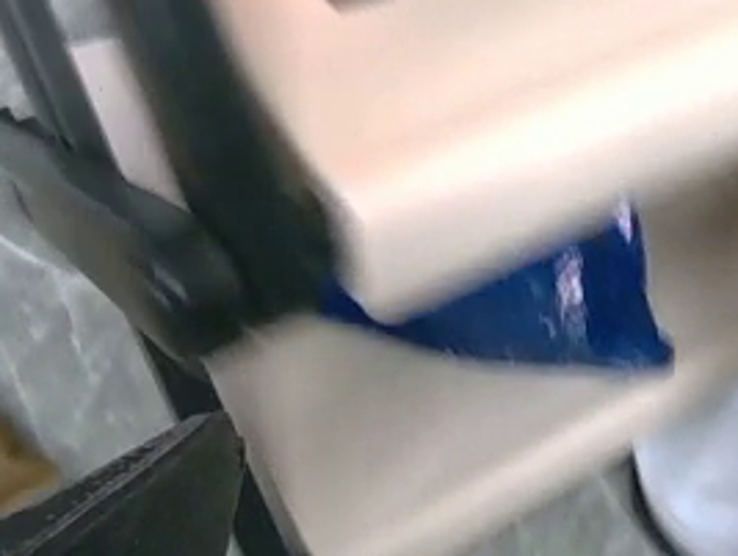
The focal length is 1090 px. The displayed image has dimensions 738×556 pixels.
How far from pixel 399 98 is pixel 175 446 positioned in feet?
0.291

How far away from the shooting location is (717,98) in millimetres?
210

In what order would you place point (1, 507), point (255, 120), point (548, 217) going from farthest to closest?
point (1, 507) > point (548, 217) > point (255, 120)

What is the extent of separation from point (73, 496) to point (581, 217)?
120 millimetres

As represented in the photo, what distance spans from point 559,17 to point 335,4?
44 millimetres

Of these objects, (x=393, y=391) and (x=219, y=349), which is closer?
(x=219, y=349)

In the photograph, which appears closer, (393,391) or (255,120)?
(255,120)

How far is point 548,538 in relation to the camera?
1.379 ft

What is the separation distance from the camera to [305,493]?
37.2 cm

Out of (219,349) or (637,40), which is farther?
(637,40)

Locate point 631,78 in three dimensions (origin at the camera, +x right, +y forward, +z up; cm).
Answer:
(5.1, 20.5, 3.8)

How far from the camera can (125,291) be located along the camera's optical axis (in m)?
0.200

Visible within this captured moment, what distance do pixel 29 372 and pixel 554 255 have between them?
204 millimetres

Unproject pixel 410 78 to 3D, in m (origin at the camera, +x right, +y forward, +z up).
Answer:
(0.008, 0.202, 0.037)

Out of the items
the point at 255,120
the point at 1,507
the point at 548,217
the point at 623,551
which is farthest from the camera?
the point at 623,551

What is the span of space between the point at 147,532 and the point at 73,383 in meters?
0.321

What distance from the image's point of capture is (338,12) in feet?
0.694

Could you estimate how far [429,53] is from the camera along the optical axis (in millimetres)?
207

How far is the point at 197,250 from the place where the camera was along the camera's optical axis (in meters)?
0.183

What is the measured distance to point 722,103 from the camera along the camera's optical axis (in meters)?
0.211

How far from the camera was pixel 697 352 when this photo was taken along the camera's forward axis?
1.387 ft

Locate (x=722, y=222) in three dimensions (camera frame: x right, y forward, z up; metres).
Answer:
(0.155, 0.458, 0.024)

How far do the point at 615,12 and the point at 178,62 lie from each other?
0.302ft
